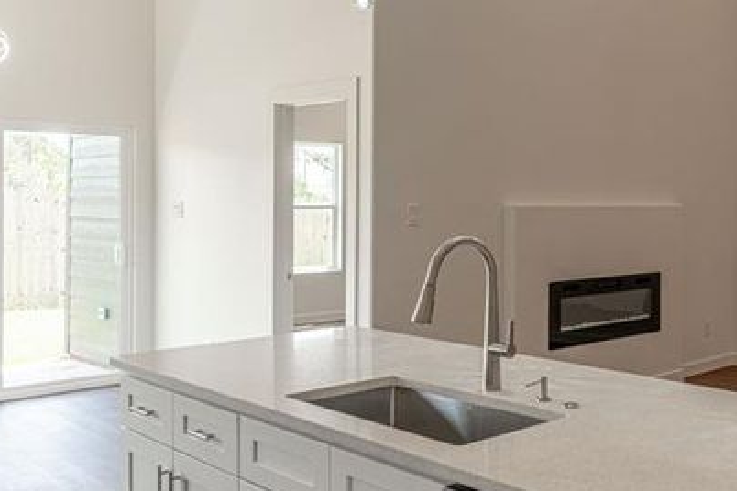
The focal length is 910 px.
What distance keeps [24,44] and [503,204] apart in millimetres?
3526

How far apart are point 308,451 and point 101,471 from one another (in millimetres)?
3056

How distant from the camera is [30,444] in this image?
5.62m

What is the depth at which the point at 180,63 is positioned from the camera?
6.96 metres

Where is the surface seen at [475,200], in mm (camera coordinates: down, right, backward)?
(-275, 660, -5511)

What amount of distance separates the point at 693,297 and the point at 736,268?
23.2 inches

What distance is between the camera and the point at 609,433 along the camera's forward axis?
1982 mm

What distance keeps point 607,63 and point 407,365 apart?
4.04 metres

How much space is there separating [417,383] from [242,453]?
492 millimetres

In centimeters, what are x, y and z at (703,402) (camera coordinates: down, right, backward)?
(41, 86, -223)

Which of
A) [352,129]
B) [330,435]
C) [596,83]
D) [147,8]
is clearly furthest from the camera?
[147,8]

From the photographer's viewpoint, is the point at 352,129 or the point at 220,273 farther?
the point at 220,273

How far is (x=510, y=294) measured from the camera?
5.64m

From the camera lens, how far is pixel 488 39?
219 inches

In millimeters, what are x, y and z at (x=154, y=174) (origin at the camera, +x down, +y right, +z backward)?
(-541, -1564, -7313)

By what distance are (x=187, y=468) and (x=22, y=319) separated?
4.66 meters

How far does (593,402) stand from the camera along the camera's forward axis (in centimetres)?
228

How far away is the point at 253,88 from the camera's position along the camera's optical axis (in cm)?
613

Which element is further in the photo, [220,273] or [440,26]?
[220,273]

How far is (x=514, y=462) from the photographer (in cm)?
177

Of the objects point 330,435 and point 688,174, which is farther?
point 688,174

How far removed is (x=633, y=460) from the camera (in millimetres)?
1760

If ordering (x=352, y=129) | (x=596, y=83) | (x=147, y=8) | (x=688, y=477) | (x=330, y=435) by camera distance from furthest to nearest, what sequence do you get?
(x=147, y=8)
(x=596, y=83)
(x=352, y=129)
(x=330, y=435)
(x=688, y=477)
